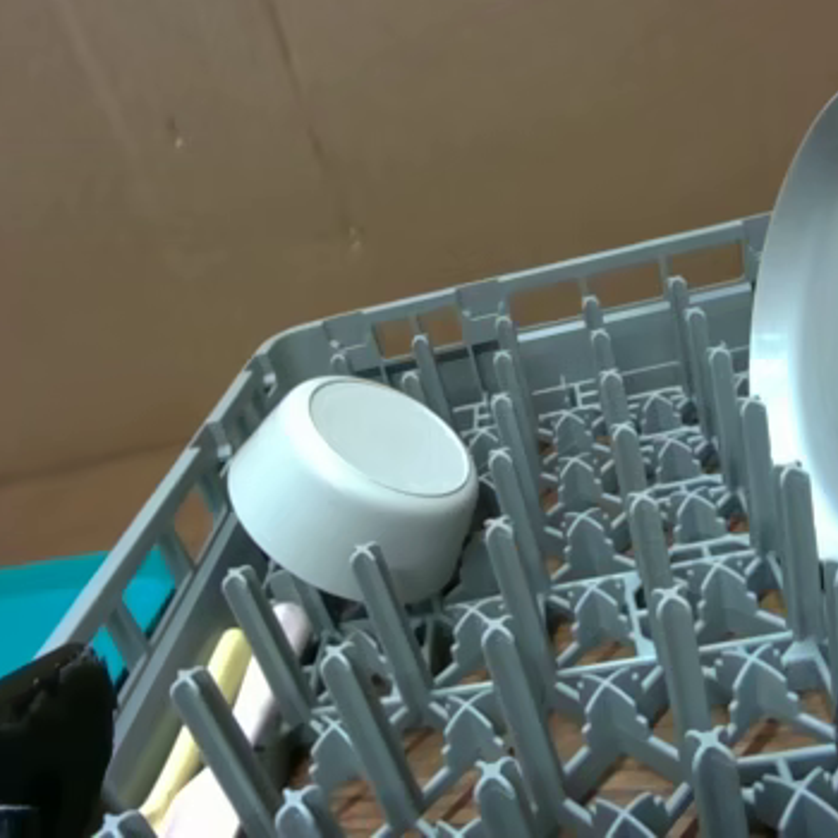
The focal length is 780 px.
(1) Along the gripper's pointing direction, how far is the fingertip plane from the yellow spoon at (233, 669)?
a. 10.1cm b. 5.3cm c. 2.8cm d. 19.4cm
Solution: d. 19.4cm
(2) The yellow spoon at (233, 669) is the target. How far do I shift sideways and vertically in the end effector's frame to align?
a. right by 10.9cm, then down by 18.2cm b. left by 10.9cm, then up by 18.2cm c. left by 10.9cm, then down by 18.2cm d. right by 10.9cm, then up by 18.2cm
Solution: c. left by 10.9cm, then down by 18.2cm
